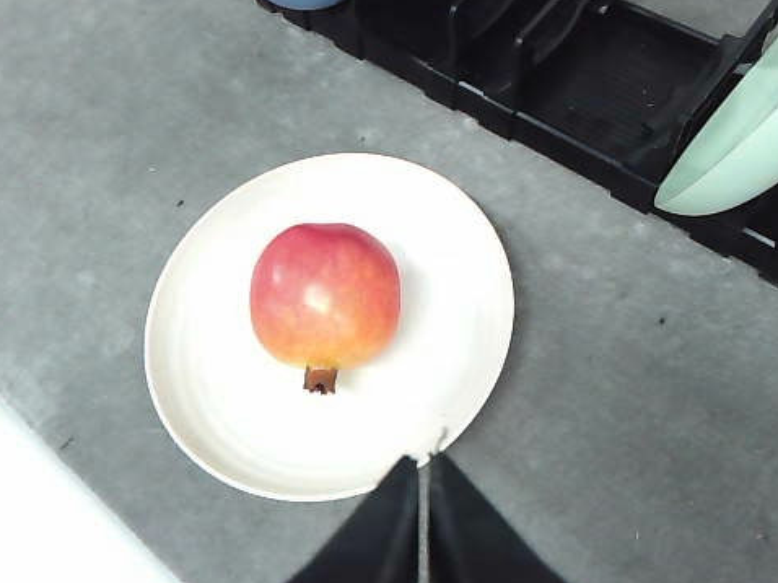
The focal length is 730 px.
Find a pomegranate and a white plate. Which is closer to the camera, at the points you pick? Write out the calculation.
Pomegranate: pixel (323, 297), depth ≈ 36.1 cm
White plate: pixel (214, 404), depth ≈ 39.9 cm
Depths: 36.1 < 39.9
Answer: pomegranate
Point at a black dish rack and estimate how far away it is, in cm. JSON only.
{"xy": [586, 77], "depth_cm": 45.7}
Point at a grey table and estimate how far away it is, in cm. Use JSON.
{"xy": [668, 404], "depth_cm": 37.2}
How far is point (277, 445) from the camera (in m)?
0.387
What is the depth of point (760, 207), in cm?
36.4
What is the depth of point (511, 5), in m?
0.471
